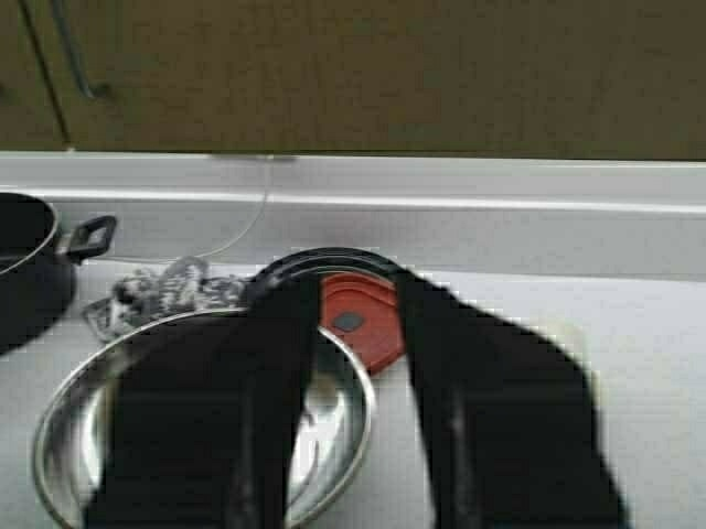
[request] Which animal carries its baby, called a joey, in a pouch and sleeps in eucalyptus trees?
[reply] The koala carries its joey in a pouch and sleeps in eucalyptus trees.
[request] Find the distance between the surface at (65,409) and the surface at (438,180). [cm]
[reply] 41
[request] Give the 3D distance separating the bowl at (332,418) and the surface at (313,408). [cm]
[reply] 2
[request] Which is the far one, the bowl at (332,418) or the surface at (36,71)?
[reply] bowl at (332,418)
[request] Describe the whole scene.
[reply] A light-coloured counter runs below brown cabinet doors, with a shiny metal bowl and part of a black pot towards the left. A crumpled patterned cloth lies behind the bowl, and a round red object sits near a dark round rim in the middle. Two dark gripper fingers reach in from the bottom and hide some of the view.
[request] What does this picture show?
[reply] It shows a gripper's dark fingers over a light counter with a metal bowl, a black pot, a patterned cloth and a round red object.
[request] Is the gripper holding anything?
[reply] No, there doesn't appear to be anything held between the gripper's fingers.
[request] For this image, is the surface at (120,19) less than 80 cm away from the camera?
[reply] Yes
